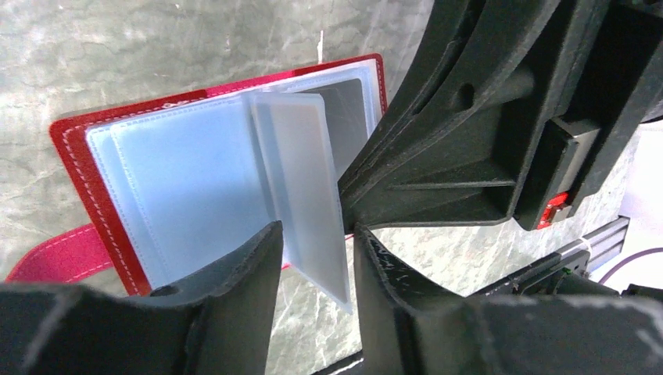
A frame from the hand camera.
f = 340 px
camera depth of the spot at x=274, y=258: 5.0 in
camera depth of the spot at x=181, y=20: 5.4 in
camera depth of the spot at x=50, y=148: 4.8 in
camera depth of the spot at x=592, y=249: 20.4 in
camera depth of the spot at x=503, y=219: 5.5 in
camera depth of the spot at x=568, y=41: 3.5 in
